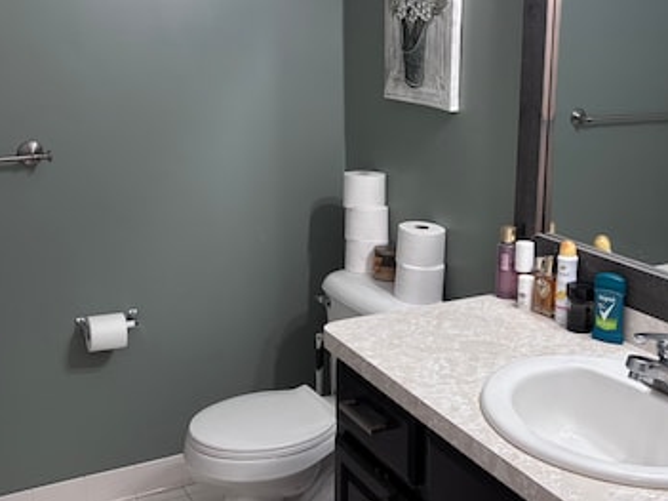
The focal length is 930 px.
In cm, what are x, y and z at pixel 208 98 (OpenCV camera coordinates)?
(-37, -45, 274)

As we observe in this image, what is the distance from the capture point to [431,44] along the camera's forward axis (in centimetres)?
240

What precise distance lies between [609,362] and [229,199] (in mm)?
1436

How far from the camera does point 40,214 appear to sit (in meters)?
2.62

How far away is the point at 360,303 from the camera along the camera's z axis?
2588 mm

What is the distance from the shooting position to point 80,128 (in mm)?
2606

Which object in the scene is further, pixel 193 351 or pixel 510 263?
pixel 193 351

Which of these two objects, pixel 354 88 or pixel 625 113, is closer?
pixel 625 113

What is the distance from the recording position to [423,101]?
8.14 ft

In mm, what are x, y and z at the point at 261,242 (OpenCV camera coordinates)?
(-228, -26, 2946)

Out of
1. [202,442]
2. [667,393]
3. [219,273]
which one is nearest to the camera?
[667,393]

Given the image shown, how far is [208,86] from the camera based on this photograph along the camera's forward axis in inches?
108

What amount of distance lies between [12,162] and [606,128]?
5.15ft

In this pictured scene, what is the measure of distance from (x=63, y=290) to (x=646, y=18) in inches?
69.3

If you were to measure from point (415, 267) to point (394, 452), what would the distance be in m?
0.79

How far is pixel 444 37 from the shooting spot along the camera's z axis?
2349 mm

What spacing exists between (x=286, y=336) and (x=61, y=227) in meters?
0.82

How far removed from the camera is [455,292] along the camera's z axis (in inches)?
99.9

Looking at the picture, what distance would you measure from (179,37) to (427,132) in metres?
0.77

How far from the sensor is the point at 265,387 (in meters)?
3.09

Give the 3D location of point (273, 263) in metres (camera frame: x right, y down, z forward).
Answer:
(-0.19, 0.04, 2.98)

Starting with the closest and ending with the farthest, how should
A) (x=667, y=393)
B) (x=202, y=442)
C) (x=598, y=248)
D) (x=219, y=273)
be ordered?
1. (x=667, y=393)
2. (x=598, y=248)
3. (x=202, y=442)
4. (x=219, y=273)

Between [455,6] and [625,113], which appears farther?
[455,6]
